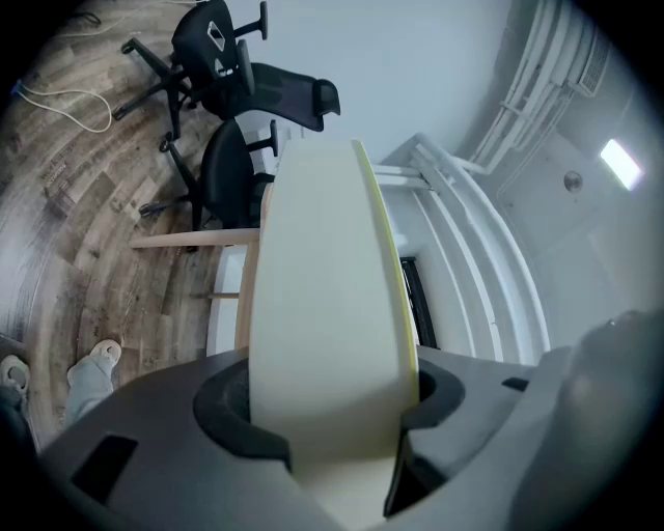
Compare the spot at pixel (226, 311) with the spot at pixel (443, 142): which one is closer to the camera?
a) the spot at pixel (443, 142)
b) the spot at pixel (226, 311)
b) the spot at pixel (226, 311)

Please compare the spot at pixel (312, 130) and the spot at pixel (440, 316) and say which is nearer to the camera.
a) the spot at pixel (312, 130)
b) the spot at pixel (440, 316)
a) the spot at pixel (312, 130)

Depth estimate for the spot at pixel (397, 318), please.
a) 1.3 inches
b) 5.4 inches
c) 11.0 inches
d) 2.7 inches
d) 2.7 inches

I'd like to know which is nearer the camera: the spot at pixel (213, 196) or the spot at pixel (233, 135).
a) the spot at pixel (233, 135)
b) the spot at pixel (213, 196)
b) the spot at pixel (213, 196)

